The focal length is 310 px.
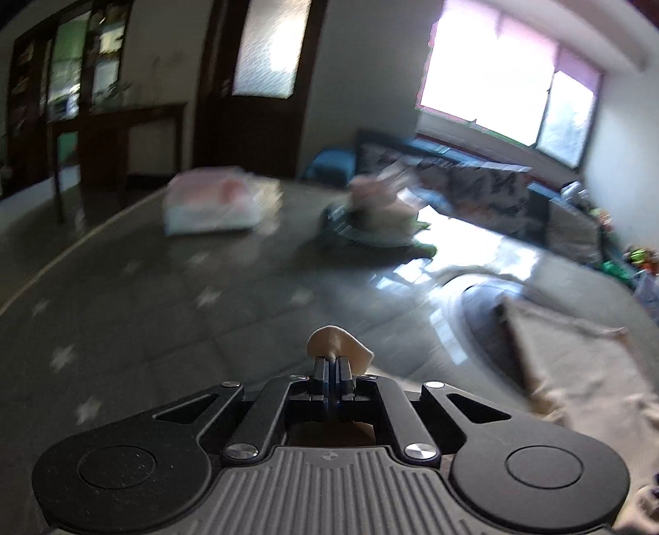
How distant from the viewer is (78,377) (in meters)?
0.16

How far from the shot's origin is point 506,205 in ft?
5.89

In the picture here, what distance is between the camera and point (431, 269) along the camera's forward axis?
1.274 feet

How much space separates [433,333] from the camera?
0.28 m

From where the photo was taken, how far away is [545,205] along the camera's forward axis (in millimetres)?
1859

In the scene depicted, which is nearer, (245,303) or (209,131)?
(245,303)

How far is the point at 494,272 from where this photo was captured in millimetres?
431

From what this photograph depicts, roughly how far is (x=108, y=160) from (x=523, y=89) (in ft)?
12.22

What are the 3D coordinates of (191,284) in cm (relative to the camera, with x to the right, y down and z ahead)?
(-13.4, -0.5, 27.1)

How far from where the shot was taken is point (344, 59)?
162.2cm

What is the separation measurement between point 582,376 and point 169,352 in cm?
42.0

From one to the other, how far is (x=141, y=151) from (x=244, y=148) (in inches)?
32.53

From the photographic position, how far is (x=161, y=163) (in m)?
1.96

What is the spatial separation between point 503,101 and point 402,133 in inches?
55.93

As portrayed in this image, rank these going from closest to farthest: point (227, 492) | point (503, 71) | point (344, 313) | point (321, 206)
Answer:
point (227, 492)
point (344, 313)
point (321, 206)
point (503, 71)

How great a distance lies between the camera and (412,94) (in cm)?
174.6

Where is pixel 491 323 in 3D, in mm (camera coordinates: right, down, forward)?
(183, 39, 316)

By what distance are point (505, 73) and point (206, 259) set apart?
10.538ft

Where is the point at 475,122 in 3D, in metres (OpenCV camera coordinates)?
(1.325, -1.526, 2.277)

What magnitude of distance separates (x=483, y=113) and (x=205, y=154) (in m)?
2.52

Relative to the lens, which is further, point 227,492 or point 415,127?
point 415,127

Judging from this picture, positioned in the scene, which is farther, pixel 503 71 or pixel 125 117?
pixel 503 71

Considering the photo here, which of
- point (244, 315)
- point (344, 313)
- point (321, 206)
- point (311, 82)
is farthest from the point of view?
point (311, 82)
